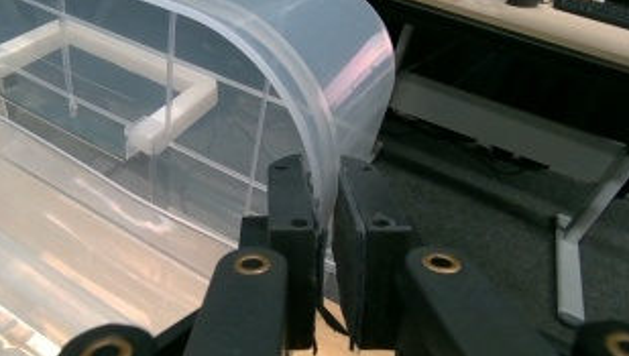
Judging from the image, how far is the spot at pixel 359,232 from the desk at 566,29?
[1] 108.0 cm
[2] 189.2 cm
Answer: 1
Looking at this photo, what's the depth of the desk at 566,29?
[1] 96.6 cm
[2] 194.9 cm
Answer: 1
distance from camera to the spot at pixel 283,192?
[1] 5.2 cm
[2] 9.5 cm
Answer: 2
